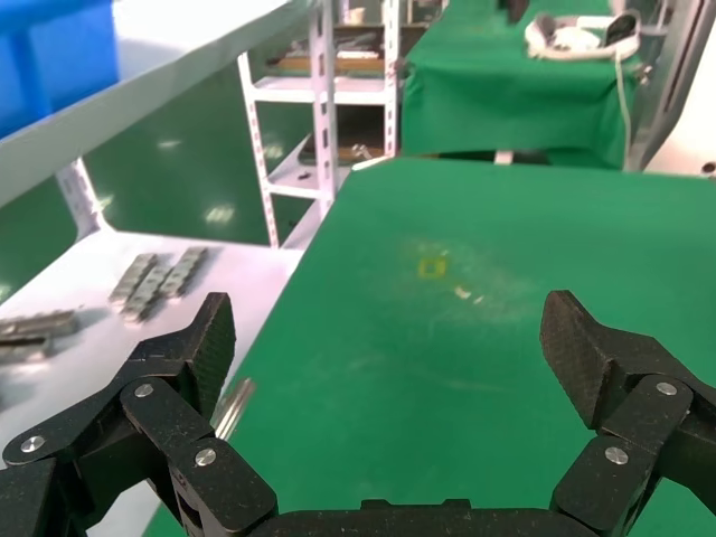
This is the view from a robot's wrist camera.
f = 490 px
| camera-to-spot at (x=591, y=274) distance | 53.9 cm |
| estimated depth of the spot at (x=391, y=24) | 119.4 cm |
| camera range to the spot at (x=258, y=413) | 40.2 cm |
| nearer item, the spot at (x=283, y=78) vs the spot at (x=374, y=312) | the spot at (x=374, y=312) |
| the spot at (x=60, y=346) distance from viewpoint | 60.9 cm |
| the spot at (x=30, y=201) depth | 235.8 cm |
